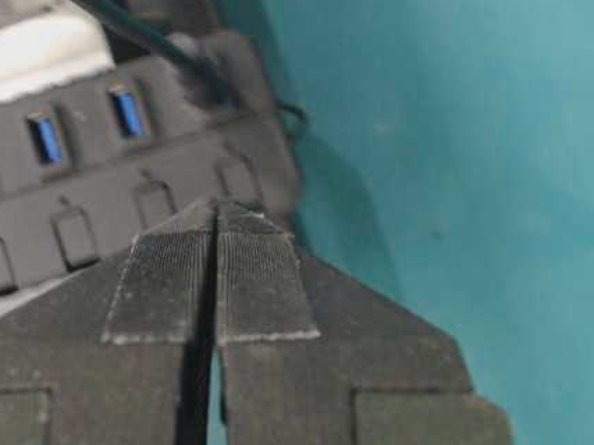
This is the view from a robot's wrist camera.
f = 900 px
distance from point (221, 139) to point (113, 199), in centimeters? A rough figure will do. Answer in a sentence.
The segment joining point (221, 139) and point (113, 199) has a length of 3 cm.
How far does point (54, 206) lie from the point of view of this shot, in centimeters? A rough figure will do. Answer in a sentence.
Point (54, 206) appears at a camera distance of 21 cm.
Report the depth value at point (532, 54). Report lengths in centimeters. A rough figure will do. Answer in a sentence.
Point (532, 54) has a depth from the camera of 28 cm.
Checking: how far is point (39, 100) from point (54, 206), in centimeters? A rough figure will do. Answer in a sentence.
The direct distance between point (39, 100) and point (54, 206) works out to 3 cm.
